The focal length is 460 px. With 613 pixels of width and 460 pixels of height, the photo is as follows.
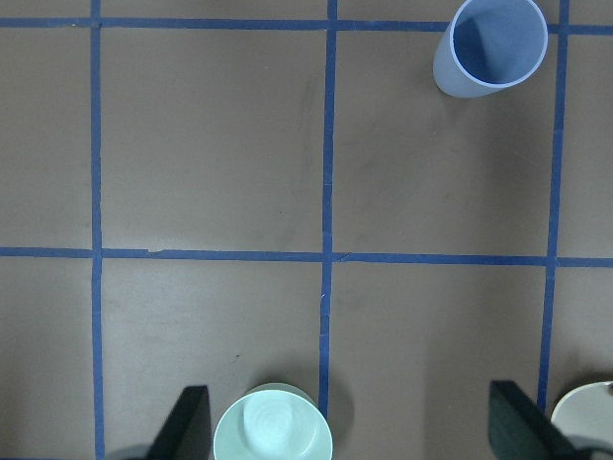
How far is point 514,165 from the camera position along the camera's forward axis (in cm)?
47.5

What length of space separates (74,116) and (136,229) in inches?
5.21

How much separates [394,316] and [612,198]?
0.259 m

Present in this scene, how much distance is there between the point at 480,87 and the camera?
1.233ft

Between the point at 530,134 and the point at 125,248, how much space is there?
0.441m

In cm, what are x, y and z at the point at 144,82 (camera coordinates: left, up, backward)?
(16.6, 15.2, -47.3)

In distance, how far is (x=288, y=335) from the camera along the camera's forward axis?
49.7cm

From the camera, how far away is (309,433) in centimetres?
49.8

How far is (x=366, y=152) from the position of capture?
0.477m

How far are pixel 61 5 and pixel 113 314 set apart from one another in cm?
32.3

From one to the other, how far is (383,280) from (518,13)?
0.906 ft

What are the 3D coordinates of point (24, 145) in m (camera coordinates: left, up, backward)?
(0.295, 0.088, -0.481)

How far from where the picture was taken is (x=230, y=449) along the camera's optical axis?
484mm

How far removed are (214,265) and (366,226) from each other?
0.167 metres

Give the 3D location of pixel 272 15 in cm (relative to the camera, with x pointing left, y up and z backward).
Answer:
(3.5, 21.8, -46.5)

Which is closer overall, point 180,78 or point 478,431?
point 180,78

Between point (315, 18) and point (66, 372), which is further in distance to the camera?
point (66, 372)

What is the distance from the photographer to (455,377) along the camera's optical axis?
498 mm

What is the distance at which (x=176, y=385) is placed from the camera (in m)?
0.502

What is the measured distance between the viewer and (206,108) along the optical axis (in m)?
0.475
